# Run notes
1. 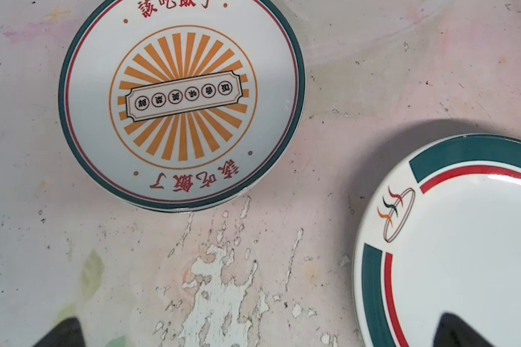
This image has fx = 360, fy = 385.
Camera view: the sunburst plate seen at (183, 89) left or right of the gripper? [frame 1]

left

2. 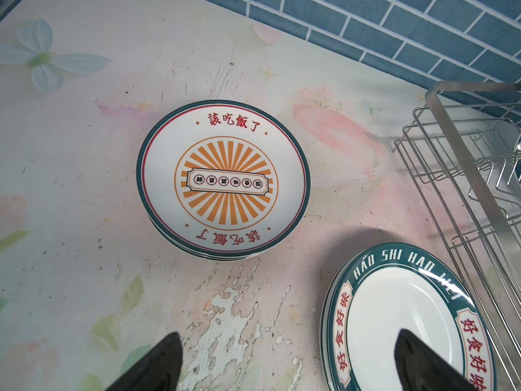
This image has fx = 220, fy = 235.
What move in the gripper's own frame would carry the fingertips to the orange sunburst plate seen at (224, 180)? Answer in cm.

7 left, 1 up and 18 forward

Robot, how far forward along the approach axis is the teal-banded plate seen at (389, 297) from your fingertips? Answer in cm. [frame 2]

14

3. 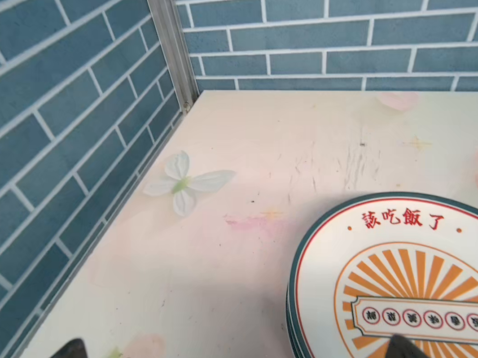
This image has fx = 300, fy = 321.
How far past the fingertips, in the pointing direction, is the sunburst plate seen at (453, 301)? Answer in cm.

9

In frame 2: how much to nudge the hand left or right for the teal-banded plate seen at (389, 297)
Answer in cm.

13 right

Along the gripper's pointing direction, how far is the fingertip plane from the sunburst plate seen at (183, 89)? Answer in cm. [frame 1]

20

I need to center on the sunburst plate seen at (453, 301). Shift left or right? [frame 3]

right

